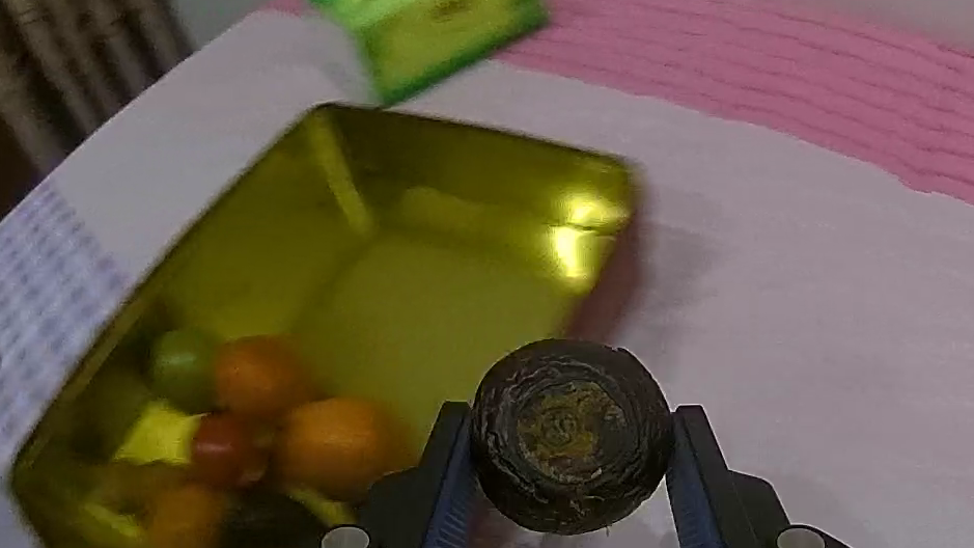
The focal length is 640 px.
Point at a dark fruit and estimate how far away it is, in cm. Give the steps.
Pixel: (568, 421)
Opposite edges: (471, 437), (672, 437)
Size in the image = 672 - 471 = 201 px
Actual size: about 3.6 cm
Depth = focal length * actual size / size in the image = 640 * 3.6 / 201 = 11.5 cm
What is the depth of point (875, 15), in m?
0.366
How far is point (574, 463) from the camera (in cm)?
10.5
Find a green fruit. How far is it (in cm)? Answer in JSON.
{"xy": [183, 356], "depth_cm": 21.8}
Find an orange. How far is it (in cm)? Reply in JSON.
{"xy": [338, 444], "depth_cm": 18.4}
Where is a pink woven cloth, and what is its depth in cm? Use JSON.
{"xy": [949, 121], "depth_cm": 30.3}
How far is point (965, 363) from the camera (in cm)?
21.1
